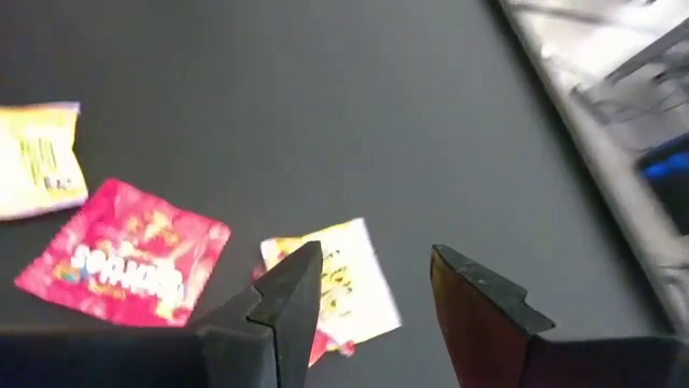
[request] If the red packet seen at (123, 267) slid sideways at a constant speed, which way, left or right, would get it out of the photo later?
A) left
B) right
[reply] B)
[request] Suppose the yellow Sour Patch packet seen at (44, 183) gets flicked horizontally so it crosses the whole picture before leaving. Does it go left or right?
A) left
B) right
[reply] B)
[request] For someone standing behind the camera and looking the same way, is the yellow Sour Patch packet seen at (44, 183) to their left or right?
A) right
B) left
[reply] B)
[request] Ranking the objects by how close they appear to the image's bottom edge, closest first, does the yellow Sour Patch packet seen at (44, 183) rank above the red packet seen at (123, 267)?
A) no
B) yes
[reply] A)
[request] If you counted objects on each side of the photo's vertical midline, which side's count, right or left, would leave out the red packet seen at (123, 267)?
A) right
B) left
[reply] A)
